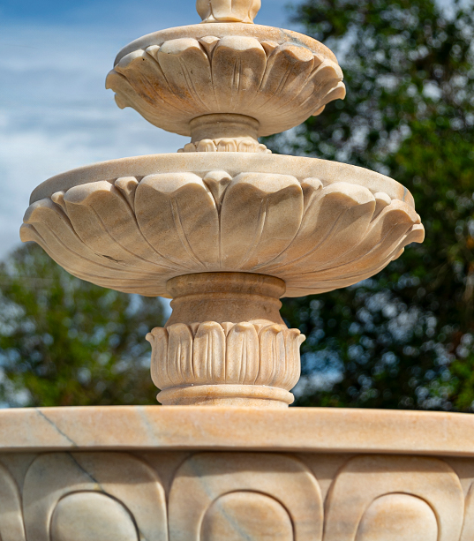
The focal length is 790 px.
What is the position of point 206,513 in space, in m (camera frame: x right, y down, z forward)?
(-0.08, 0.61, 1.99)

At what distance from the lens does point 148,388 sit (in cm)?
1605

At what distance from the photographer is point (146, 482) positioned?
2.01 meters

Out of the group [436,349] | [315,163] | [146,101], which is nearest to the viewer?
[315,163]

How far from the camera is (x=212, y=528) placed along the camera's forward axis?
1.98 m

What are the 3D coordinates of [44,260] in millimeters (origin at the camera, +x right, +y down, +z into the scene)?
(-4493, -226, 18517)

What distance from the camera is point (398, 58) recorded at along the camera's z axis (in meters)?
12.4

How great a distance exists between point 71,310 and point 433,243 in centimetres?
977

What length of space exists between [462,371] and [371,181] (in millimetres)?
6830

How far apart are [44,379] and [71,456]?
604 inches

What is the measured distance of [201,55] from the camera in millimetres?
3403

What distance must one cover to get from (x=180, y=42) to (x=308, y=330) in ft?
26.5

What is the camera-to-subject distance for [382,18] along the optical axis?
1239 centimetres

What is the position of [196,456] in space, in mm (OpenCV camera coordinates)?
(-103, 473, 2005)

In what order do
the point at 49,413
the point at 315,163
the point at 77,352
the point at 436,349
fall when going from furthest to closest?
the point at 77,352 → the point at 436,349 → the point at 315,163 → the point at 49,413

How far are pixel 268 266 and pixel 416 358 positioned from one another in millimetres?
7825

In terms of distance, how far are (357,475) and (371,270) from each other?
71.5 inches

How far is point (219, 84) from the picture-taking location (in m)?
3.55

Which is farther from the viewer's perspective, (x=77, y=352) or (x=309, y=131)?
(x=77, y=352)

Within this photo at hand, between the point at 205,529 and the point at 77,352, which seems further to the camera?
the point at 77,352

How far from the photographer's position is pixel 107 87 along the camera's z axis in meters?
3.78

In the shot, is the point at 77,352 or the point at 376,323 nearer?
the point at 376,323

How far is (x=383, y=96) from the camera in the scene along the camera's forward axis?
1138 centimetres
